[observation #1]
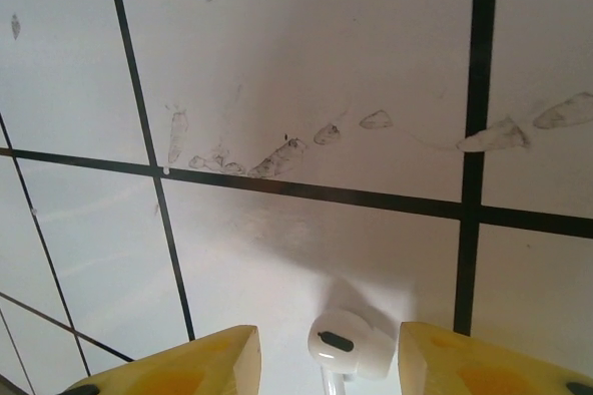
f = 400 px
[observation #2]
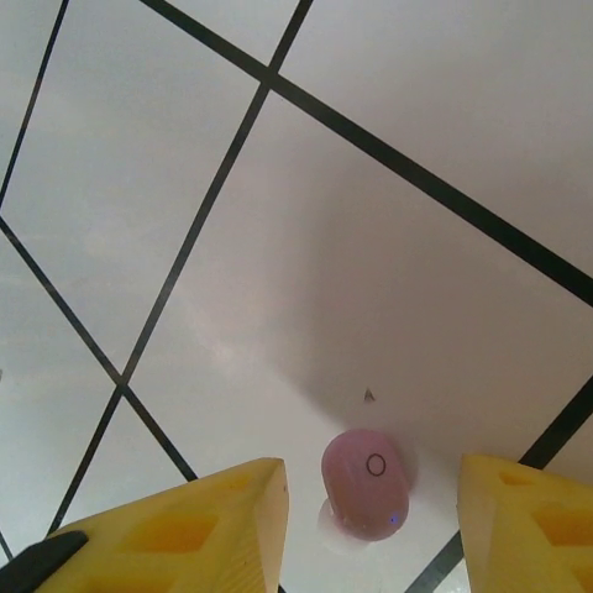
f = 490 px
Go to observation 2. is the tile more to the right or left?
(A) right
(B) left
A

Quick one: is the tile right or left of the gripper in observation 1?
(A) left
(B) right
A

